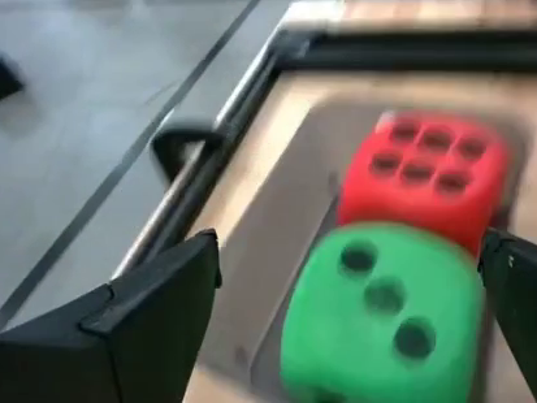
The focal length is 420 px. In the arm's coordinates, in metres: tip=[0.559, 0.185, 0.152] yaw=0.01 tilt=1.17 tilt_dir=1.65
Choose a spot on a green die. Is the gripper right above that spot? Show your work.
Green die: pixel (381, 313)
Spot straight below the gripper: (375, 364)
Error right in the image ≈ 0.004 m
Error up in the image ≈ 0.020 m
Image right, in the arm's axes = (cos(yaw), sin(yaw)) = (cos(0.01), sin(0.01)) = (1.000, 0.010)
Image up, in the arm's axes = (-sin(yaw), cos(yaw)) = (-0.010, 1.000)
Move = error right × image right + error up × image up = 0.004 × (1.000, 0.010) + 0.020 × (-0.010, 1.000) = (0.004, 0.020) m
New position = tip + move = (0.559, 0.185) + (0.004, 0.020) = (0.563, 0.205) m
Length of the move = √(0.004² + 0.020²) = 0.02040 m
Lined up (within 0.02 m)? 0.02040 ≥ 0.02, so no
